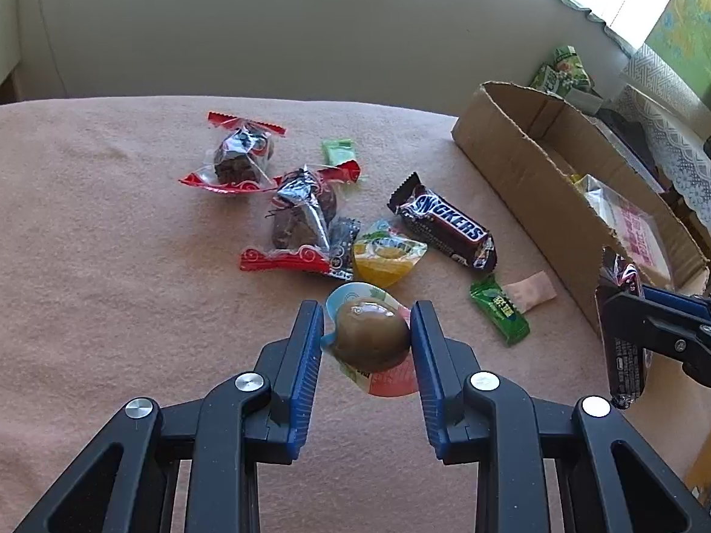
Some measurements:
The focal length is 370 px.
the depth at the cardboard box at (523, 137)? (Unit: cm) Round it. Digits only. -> 26
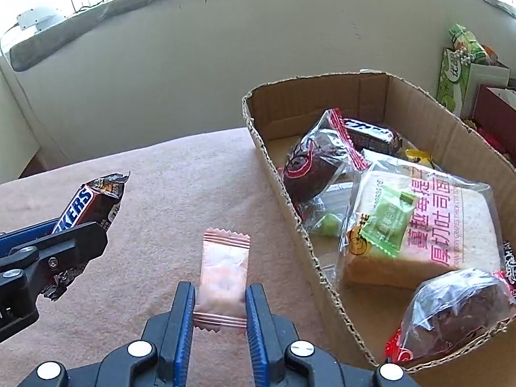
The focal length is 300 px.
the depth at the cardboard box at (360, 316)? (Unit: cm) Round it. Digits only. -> 16
